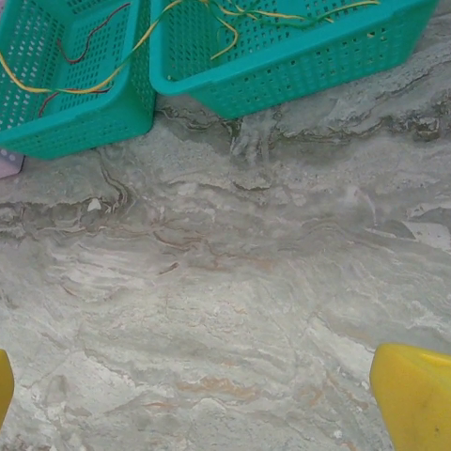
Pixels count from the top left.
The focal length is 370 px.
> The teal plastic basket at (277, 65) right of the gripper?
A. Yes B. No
A.
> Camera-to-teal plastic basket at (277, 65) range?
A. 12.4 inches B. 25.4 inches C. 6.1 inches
A.
